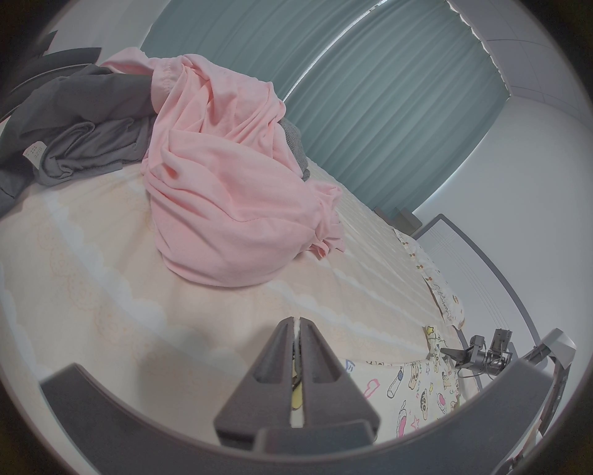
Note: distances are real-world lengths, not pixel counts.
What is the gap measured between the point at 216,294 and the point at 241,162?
100 millimetres

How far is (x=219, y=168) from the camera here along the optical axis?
105 millimetres

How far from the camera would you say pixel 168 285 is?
0.09 metres

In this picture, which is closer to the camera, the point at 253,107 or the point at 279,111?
the point at 253,107

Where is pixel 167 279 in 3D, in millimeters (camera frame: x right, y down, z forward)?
(-87, 28, 89)

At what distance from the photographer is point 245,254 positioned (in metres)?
0.09

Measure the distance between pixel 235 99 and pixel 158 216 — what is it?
152 mm

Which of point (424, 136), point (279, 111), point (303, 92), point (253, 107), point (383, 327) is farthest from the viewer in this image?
point (424, 136)

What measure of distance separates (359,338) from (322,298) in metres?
0.07

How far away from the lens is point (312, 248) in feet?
0.72

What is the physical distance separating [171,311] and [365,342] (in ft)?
0.65

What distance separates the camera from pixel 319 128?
1111mm

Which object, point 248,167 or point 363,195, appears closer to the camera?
point 248,167

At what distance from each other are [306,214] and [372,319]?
18.7cm

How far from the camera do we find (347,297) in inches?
7.98

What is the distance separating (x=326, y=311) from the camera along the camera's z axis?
0.16 m

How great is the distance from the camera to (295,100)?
0.99 m

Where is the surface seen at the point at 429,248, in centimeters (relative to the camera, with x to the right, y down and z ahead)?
(115.8, 9.2, 112.9)

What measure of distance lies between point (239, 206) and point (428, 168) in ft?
6.13

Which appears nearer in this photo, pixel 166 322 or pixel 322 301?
pixel 166 322

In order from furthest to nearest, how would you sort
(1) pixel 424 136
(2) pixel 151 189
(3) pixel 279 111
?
(1) pixel 424 136
(3) pixel 279 111
(2) pixel 151 189

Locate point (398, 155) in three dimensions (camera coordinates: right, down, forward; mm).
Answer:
(927, -741, 1184)

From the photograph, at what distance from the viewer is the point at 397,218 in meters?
1.54
